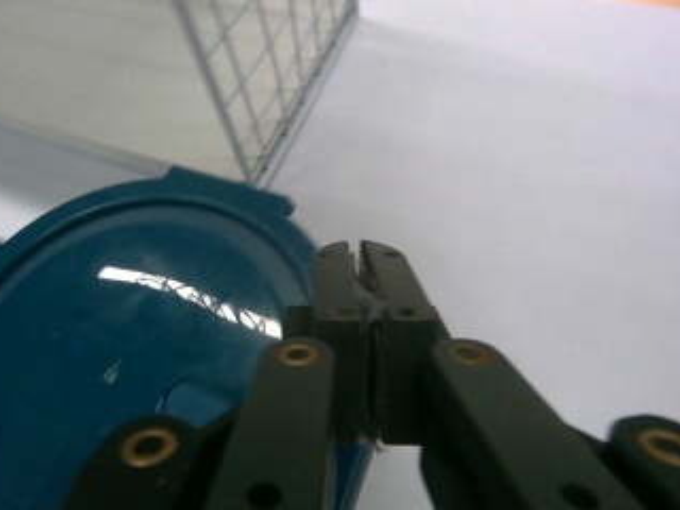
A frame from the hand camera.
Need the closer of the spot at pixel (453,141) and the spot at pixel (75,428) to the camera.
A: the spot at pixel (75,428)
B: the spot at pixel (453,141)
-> A
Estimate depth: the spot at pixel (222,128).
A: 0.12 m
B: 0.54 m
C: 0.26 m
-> C
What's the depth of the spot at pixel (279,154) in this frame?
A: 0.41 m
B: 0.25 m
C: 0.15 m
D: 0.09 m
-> B
